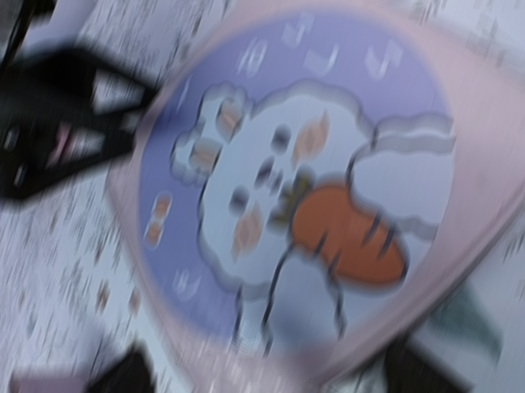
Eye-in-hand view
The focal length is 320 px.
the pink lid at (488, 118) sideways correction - Right 76 mm
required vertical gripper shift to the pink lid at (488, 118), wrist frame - Up 75 mm
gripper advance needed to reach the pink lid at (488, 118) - 30 mm
